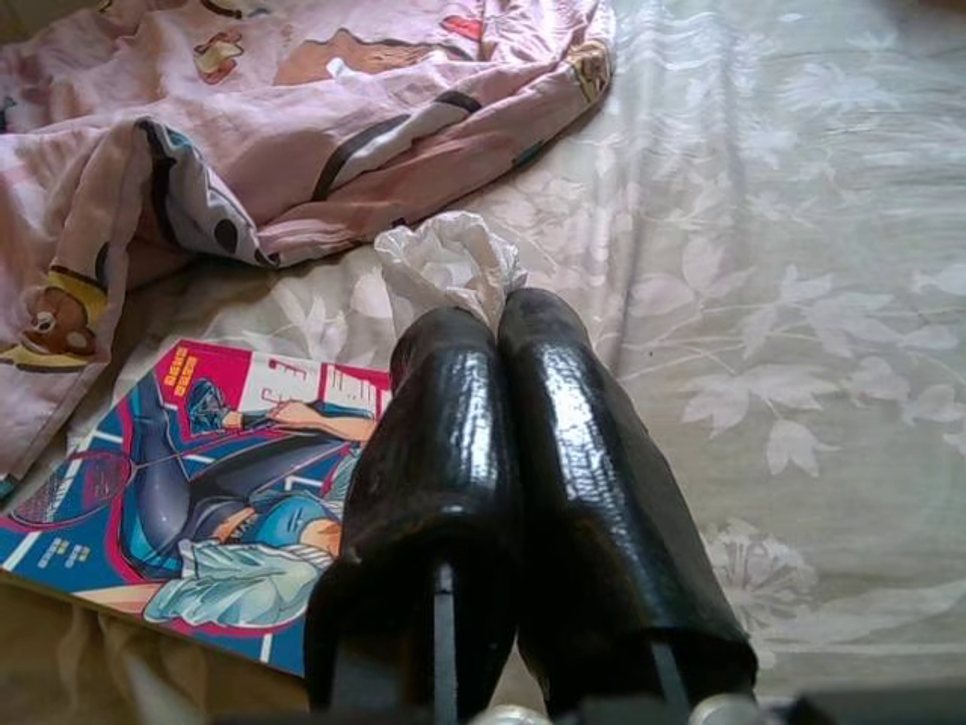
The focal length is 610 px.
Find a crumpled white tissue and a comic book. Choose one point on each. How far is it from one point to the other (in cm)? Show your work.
Crumpled white tissue: at (452, 256), depth ≈ 12.1 cm
Comic book: at (196, 484), depth ≈ 27.6 cm
Difference across the image ≈ 14.6 cm
Depth difference = 27.6 − 12.1 = 15.5 cm
Straight-line distance = √(difference across the image² + depth difference²) = √(14.6² + 15.5²) = 21.3 cm
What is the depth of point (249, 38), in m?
0.685
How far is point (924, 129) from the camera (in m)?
0.447
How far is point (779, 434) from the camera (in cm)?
27.9
